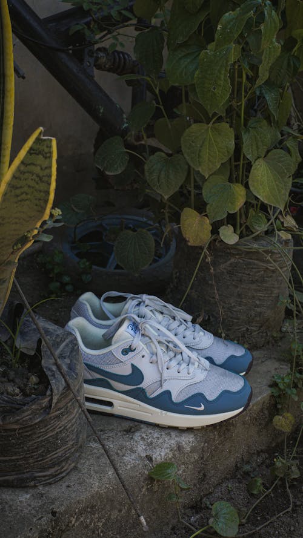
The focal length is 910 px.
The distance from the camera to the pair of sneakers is 131 cm.
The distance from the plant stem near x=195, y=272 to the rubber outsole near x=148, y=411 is 26 cm.
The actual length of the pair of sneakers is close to 29 cm.
